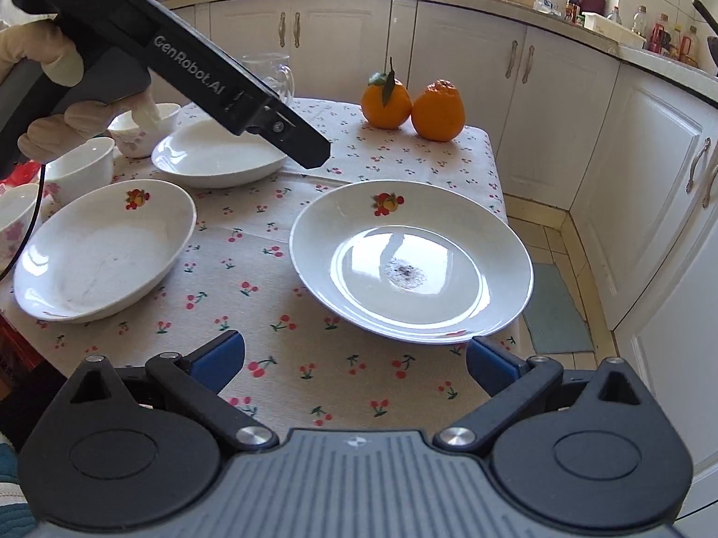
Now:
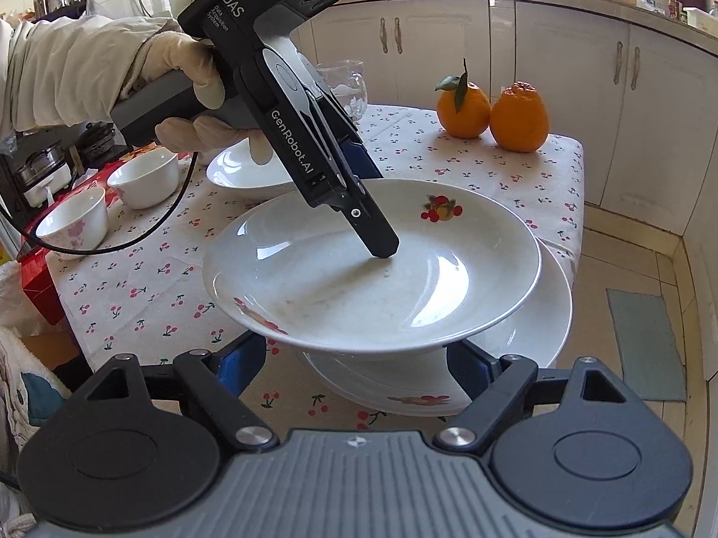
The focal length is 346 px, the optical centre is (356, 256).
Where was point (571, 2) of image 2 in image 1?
[473, 4]
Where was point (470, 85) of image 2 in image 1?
[396, 82]
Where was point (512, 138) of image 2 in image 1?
[434, 129]
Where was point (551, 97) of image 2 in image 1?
hidden
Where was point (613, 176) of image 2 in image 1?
[500, 160]
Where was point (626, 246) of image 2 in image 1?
[515, 222]
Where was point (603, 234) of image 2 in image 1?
hidden
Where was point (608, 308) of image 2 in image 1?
hidden
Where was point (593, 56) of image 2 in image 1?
[487, 53]
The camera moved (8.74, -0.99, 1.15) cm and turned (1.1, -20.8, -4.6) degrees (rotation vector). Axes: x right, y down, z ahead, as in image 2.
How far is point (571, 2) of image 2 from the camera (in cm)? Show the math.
In image 1: (473, 4)
Lens distortion: too large to triangulate
Estimated depth ≈ 64.5 cm
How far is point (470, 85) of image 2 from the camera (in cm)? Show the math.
In image 1: (396, 82)
Lens distortion: too large to triangulate
Estimated depth ≈ 40.4 cm
